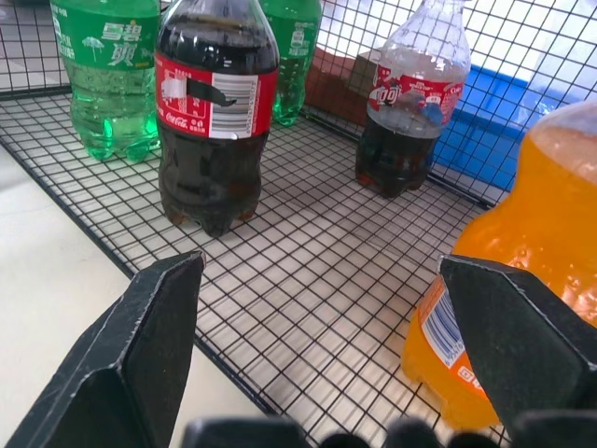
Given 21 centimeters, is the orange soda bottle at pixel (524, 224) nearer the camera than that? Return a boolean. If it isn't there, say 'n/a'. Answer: True
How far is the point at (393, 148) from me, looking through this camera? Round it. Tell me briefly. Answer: Maybe 29 centimeters.
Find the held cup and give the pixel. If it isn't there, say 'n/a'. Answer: n/a
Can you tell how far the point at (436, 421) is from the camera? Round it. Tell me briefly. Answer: The depth is 17 centimeters.
